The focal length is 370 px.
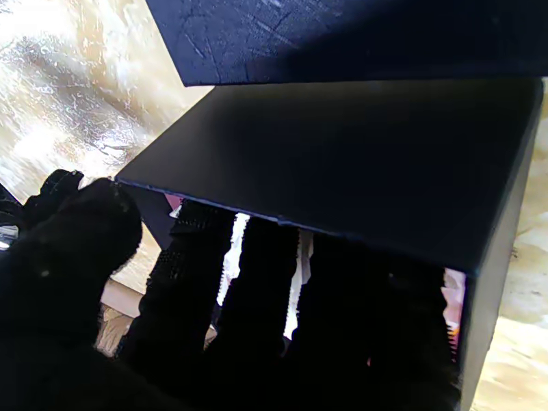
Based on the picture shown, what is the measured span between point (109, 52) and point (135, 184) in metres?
0.134

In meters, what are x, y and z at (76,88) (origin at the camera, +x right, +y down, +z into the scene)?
(-0.148, -0.088, 0.262)

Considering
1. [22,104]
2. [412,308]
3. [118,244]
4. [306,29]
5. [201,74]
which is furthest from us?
[22,104]

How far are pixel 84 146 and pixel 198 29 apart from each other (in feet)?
0.781

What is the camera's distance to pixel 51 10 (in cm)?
21.4

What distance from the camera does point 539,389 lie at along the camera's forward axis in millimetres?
233

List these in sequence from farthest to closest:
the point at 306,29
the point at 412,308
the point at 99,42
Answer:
the point at 99,42 → the point at 306,29 → the point at 412,308

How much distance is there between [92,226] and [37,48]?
25.5cm

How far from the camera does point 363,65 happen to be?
11.9 centimetres

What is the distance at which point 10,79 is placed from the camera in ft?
1.019

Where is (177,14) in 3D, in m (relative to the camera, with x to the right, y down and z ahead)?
(-0.037, -0.071, 0.138)

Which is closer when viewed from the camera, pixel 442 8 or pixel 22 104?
pixel 442 8

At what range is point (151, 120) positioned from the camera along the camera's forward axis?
0.241m

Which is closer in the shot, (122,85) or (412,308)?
(412,308)

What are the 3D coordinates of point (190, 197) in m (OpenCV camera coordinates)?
(-0.026, -0.003, 0.111)

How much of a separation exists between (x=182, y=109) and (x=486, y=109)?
15.6 centimetres

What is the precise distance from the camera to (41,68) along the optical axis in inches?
10.52

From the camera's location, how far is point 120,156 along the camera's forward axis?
301 mm

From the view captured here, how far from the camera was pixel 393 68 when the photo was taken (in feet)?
0.378

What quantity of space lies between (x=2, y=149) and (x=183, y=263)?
52.6 centimetres

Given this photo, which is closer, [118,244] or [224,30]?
[118,244]

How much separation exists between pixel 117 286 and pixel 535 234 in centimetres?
66.4

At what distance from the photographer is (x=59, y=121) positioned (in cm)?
31.6
